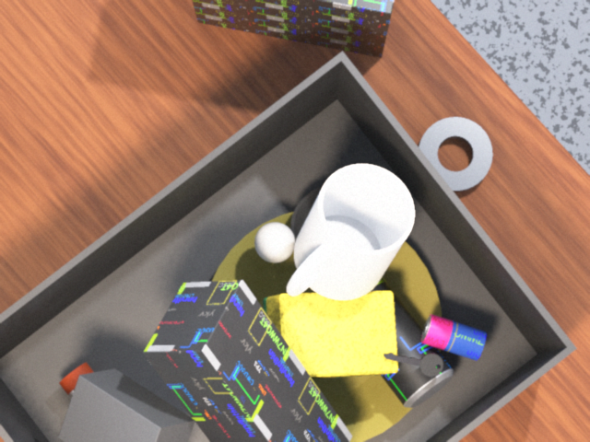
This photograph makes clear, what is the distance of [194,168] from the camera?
1712 millimetres

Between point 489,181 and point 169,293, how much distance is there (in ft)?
0.993

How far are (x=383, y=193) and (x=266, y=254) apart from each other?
0.444 ft

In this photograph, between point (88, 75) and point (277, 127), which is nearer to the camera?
point (277, 127)

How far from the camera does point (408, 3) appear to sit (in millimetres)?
1945

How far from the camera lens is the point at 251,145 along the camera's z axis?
180.4 cm

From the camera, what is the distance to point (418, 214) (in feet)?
6.319

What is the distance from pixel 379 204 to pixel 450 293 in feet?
0.569

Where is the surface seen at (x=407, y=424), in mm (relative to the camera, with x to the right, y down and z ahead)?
(99, 181, 1910)

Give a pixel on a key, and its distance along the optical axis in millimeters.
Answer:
(423, 363), 1815 millimeters

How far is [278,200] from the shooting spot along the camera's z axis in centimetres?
192.7

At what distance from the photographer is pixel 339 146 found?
193.1 cm

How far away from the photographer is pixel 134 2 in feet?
6.386

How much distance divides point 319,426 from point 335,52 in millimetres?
366

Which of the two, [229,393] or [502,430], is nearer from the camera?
[229,393]

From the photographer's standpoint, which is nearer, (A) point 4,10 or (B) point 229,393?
(B) point 229,393

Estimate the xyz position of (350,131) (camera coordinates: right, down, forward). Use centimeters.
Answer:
(5.0, -8.0, 193.3)

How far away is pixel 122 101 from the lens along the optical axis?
6.361 ft
